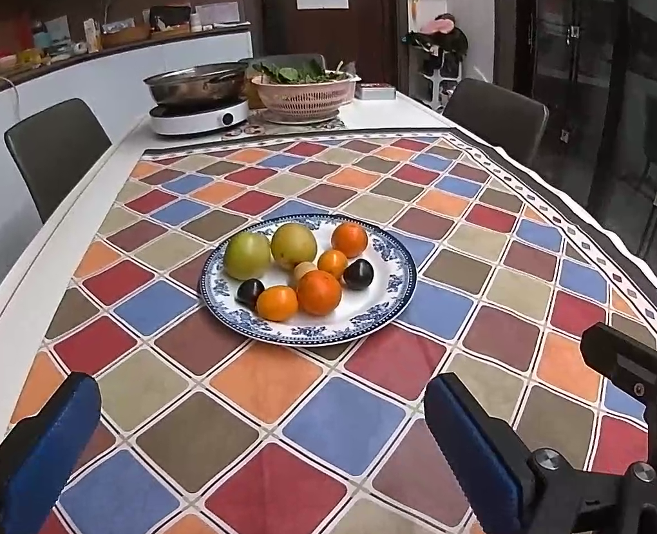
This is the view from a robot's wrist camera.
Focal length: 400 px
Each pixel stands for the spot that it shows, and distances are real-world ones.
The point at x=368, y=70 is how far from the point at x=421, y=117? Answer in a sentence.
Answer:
Measured point to point, the point at x=421, y=117 and the point at x=368, y=70 are 168.5 centimeters apart.
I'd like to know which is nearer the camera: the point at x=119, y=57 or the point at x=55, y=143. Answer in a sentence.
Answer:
Between the point at x=55, y=143 and the point at x=119, y=57, the nearer to the camera turns out to be the point at x=55, y=143.
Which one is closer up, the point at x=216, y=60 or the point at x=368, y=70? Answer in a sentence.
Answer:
Comparing the point at x=216, y=60 with the point at x=368, y=70, the nearer to the camera is the point at x=216, y=60.
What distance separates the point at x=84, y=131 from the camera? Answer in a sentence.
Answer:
Looking through the camera, the point at x=84, y=131 is about 90.9 centimeters away.
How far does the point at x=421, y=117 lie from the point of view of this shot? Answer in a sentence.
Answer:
The camera depth at the point at x=421, y=117 is 99.9 centimeters.
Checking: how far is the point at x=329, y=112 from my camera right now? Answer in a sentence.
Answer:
From the viewpoint of this photo, the point at x=329, y=112 is 89.9 centimeters away.
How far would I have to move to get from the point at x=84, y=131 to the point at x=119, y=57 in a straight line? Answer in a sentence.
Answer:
A straight line from the point at x=84, y=131 to the point at x=119, y=57 would be 108.3 centimeters long.
